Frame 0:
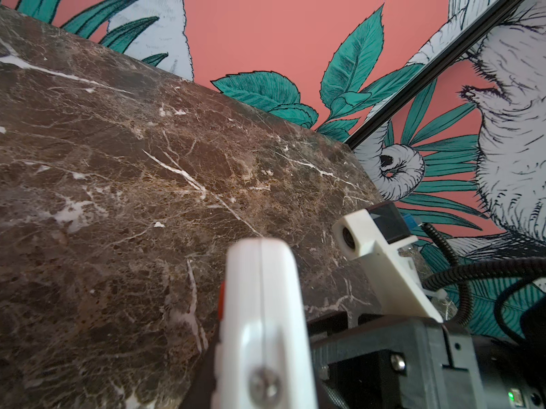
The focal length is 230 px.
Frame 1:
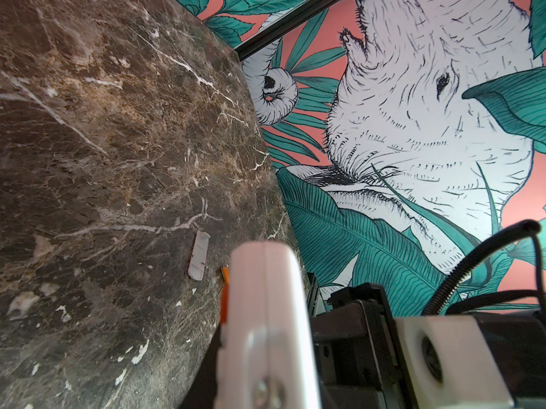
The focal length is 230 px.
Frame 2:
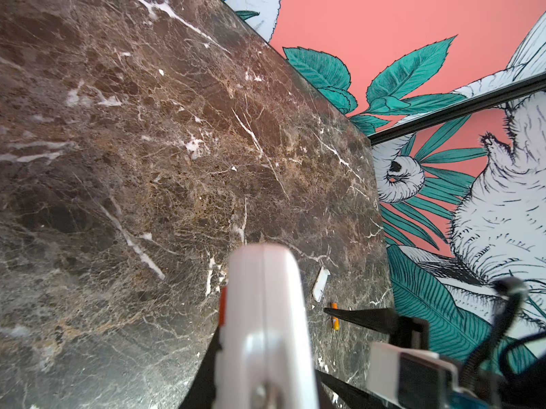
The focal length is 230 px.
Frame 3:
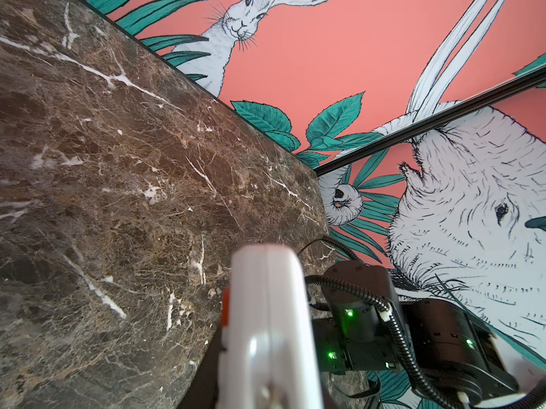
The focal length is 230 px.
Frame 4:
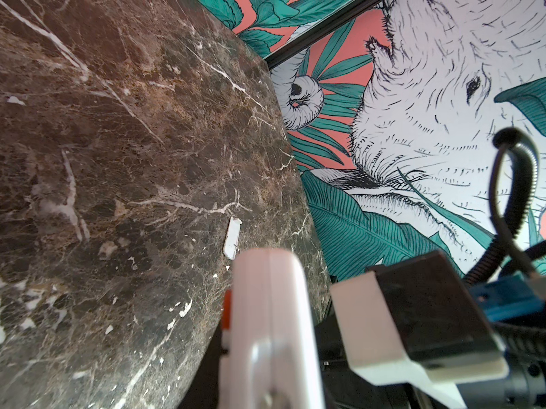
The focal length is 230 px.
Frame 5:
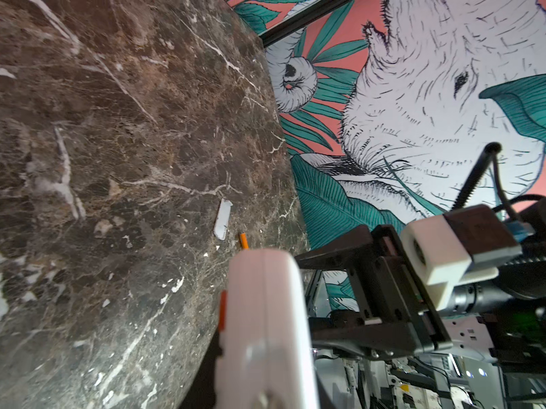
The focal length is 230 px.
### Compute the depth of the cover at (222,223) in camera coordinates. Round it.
Approximately 35 cm.

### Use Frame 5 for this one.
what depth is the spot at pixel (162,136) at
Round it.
The spot at pixel (162,136) sits about 27 cm away.

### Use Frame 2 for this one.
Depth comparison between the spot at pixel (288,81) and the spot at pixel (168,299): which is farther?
The more distant is the spot at pixel (288,81).

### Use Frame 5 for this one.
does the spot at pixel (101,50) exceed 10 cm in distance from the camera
yes

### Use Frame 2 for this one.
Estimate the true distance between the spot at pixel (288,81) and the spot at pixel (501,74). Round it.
60 cm or so.

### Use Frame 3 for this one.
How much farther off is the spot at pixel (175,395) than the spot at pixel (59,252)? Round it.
About 6 cm further away.

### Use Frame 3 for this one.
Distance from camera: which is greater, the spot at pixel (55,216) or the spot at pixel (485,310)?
The spot at pixel (485,310), by depth.

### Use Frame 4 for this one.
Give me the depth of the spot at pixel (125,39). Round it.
Approximately 25 cm.

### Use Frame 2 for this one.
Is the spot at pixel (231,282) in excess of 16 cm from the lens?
no

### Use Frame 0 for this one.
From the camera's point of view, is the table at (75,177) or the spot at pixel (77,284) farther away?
The table at (75,177).

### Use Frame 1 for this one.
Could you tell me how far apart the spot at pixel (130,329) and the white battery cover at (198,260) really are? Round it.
Best guess: 11 cm.

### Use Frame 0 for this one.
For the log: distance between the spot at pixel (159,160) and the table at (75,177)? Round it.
~8 cm

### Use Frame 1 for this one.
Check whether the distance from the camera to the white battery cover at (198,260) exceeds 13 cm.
yes

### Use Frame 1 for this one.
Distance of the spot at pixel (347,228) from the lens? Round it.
The camera is 75 cm from the spot at pixel (347,228).

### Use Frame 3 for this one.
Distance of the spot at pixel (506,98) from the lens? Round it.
It's roughly 75 cm from the lens.

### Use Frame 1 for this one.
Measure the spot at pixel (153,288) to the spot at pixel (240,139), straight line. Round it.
Best guess: 38 cm.

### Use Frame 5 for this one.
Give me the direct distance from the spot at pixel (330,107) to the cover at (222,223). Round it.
Best guess: 57 cm.

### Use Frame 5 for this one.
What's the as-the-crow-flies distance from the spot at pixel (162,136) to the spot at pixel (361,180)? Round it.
My estimate is 64 cm.

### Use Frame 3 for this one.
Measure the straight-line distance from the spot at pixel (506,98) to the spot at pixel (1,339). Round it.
They're about 115 cm apart.

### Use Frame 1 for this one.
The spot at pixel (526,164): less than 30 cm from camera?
no

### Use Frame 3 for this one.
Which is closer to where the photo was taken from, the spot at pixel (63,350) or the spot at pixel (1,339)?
Going with the spot at pixel (1,339).

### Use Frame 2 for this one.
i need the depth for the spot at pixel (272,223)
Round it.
I'd say 36 cm.

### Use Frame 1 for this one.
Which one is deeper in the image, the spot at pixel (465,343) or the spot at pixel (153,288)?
It would be the spot at pixel (153,288).

